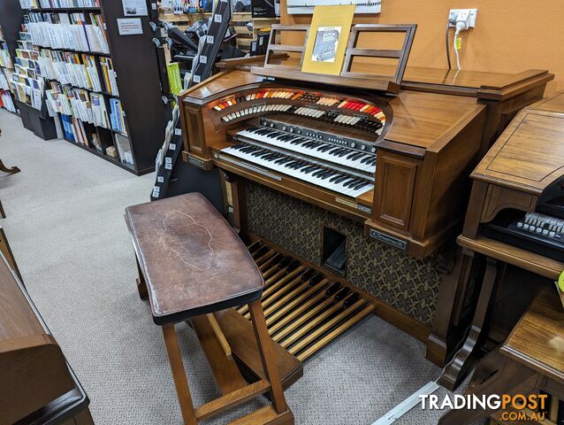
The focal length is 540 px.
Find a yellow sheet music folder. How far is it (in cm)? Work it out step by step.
Position in the image: (328, 39)
Endpoints: (317, 73), (339, 5)
Span in pixels = √((339 - 317)² + (73 - 5)²) = 71 px
Actual span ≈ 32.8 cm
Depth = focal length × actual span / span in pixels = 540 × 32.8 / 71 = 249.5 cm
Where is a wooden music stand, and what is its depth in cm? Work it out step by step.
Position in the image: (350, 54)
Endpoints: (251, 68), (408, 56)
Span in pixels = √((408 - 251)² + (68 - 56)²) = 157 px
Actual span ≈ 69.6 cm
Depth = focal length × actual span / span in pixels = 540 × 69.6 / 157 = 239.4 cm
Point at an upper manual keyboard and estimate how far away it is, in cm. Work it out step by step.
Position in the image: (315, 148)
Endpoints: (239, 132), (375, 162)
Span in pixels = √((375 - 239)² + (162 - 132)²) = 139 px
Actual span ≈ 67.2 cm
Depth = focal length × actual span / span in pixels = 540 × 67.2 / 139 = 261.1 cm
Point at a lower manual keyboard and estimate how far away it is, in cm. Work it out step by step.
Position in the image: (302, 170)
Endpoints: (223, 149), (373, 188)
Span in pixels = √((373 - 223)² + (188 - 149)²) = 155 px
Actual span ≈ 72.8 cm
Depth = focal length × actual span / span in pixels = 540 × 72.8 / 155 = 253.6 cm
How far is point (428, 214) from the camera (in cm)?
204.0
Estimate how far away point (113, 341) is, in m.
2.759
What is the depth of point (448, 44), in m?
2.684
